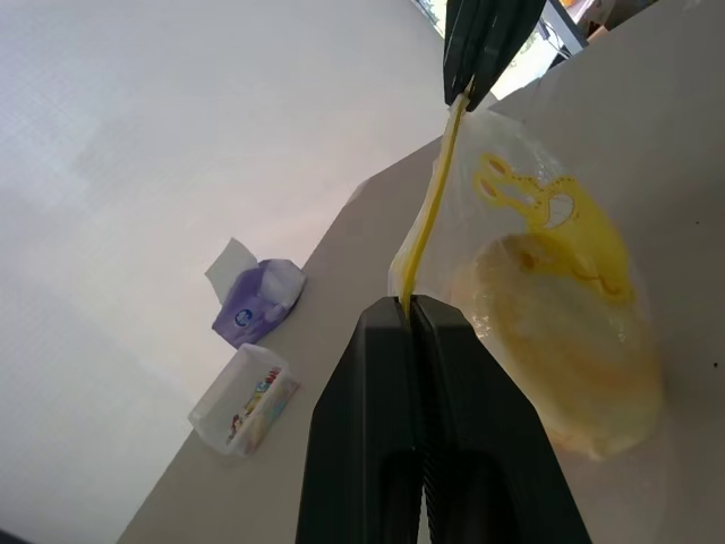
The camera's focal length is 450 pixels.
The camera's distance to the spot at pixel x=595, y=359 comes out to 7 in.
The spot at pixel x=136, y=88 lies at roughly 32 in from the camera.
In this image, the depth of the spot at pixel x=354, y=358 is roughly 3 in.
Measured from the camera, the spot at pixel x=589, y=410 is 6 in away.
